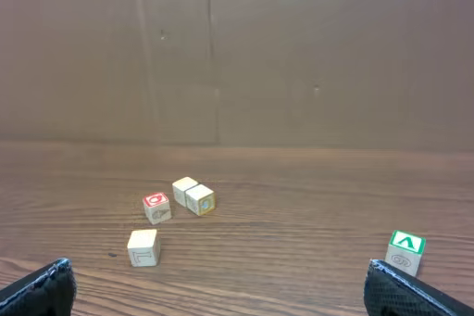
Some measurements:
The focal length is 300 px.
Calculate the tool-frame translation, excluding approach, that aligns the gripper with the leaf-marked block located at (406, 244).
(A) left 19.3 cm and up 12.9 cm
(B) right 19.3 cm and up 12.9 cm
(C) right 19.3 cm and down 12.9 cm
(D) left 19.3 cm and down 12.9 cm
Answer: C
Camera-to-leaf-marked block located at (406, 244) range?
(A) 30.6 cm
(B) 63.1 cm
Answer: A
